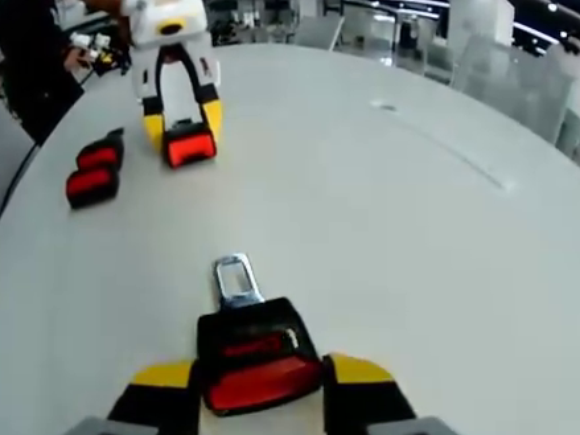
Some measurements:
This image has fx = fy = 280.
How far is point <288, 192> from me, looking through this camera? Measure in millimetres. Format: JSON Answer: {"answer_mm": 240}
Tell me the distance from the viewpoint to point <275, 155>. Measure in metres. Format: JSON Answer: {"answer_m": 0.291}
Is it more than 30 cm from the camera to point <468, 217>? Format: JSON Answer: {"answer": false}
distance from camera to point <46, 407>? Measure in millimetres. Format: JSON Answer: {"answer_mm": 80}
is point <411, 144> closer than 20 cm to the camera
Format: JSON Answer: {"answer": false}
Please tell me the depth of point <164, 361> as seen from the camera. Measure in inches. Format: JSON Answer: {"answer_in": 4.7}
